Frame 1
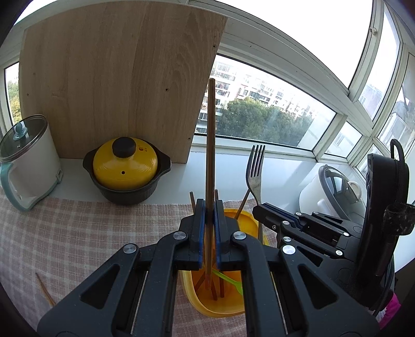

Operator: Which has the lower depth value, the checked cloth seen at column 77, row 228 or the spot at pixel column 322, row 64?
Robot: The checked cloth seen at column 77, row 228.
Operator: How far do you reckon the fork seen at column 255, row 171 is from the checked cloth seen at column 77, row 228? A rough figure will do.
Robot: Around 14 inches.
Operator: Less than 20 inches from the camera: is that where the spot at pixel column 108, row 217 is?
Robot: Yes.
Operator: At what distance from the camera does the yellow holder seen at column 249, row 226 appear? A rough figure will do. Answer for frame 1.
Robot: Around 9 inches.
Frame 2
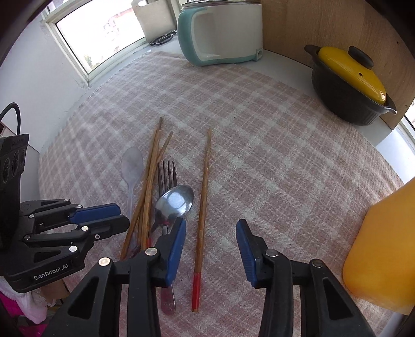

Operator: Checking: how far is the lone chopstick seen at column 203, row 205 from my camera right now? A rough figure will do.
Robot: Around 7 inches.
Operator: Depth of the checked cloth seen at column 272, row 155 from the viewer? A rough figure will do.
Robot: Around 7 inches.
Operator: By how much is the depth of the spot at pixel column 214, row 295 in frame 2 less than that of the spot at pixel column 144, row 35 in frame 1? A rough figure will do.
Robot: 4 inches.
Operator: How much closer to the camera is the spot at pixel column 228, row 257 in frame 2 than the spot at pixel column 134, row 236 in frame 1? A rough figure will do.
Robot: 5 inches.
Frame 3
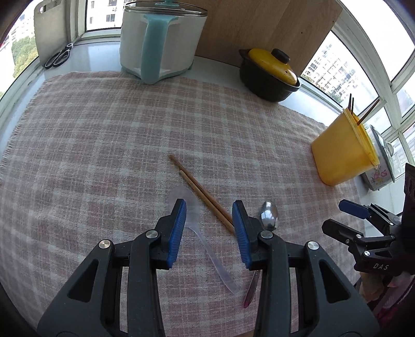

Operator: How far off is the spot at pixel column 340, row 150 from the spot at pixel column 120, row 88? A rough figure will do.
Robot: Around 18 inches.
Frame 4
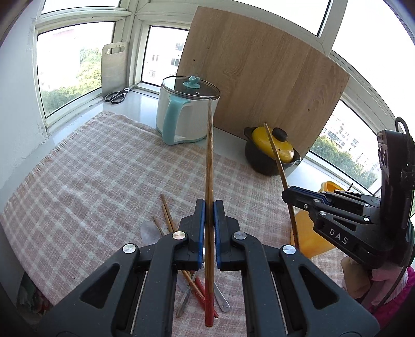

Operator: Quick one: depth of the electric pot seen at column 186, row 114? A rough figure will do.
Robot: Around 15 inches.
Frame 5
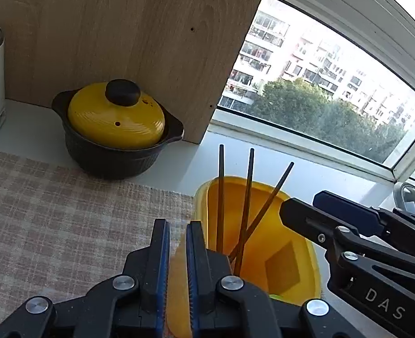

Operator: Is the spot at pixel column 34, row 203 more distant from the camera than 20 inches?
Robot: No.
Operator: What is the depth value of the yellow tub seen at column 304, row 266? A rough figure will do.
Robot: Around 10 inches.
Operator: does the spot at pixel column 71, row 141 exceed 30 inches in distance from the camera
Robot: No.
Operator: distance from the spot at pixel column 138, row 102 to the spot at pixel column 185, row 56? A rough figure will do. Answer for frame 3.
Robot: Around 5 inches.
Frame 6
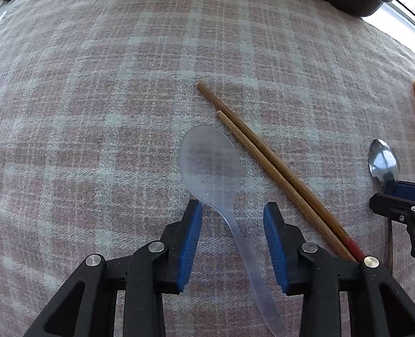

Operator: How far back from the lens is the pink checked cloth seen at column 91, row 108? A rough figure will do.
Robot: Around 5 inches.
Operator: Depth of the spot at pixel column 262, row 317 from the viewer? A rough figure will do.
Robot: Around 5 inches.
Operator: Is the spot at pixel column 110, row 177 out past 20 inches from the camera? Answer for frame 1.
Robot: No.
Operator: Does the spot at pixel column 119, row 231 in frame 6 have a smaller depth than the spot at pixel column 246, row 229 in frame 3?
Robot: No.
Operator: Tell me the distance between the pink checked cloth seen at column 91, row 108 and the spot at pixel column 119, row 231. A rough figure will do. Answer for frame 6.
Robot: Around 4 inches.
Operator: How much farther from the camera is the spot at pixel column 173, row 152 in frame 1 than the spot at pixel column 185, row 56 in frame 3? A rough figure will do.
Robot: 7 inches.
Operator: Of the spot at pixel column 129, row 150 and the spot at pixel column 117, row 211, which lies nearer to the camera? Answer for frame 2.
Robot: The spot at pixel column 117, row 211.
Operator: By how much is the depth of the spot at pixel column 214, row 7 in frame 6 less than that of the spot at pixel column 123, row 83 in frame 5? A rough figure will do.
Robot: 8 inches.
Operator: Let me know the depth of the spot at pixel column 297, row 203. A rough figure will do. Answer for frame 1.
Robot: Around 19 inches.
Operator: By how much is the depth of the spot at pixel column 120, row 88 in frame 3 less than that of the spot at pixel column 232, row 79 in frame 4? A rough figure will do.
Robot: 9 inches.
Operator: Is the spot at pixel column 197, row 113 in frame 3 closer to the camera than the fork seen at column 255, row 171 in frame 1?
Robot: No.
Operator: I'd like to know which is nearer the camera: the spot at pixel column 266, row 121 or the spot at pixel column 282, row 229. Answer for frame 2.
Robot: The spot at pixel column 282, row 229.
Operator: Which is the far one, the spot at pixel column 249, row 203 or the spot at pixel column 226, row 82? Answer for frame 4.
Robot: The spot at pixel column 226, row 82.
